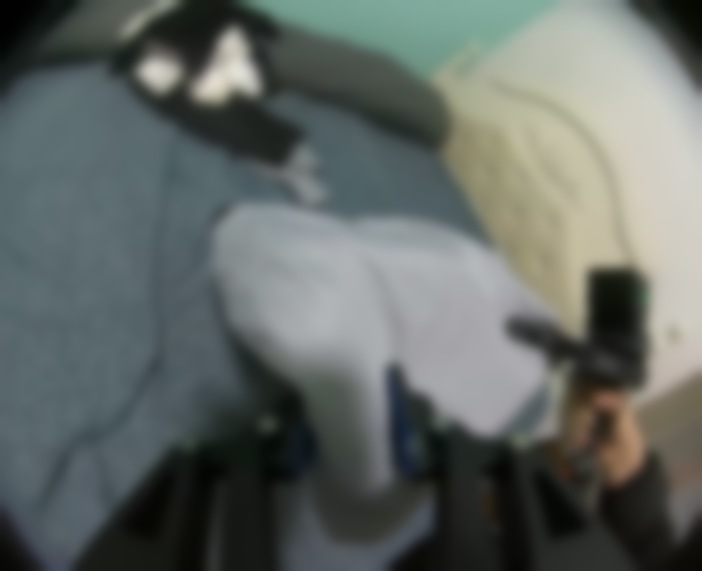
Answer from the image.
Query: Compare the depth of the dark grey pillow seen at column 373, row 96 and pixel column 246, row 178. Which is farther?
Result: the dark grey pillow seen at column 373, row 96
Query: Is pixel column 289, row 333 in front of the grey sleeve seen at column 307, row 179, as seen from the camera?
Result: yes
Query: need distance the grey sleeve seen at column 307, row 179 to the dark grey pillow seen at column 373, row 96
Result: approx. 57.3 centimetres
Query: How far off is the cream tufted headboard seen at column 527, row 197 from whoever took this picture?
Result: approx. 79.3 centimetres
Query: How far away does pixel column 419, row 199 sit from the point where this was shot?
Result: approx. 68.0 centimetres
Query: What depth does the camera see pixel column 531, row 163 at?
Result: approx. 75.8 centimetres
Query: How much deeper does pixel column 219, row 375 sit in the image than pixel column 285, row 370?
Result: approx. 13.9 centimetres
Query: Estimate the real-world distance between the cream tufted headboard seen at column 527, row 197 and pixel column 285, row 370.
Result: approx. 104.0 centimetres
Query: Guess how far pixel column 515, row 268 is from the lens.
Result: approx. 86.1 centimetres
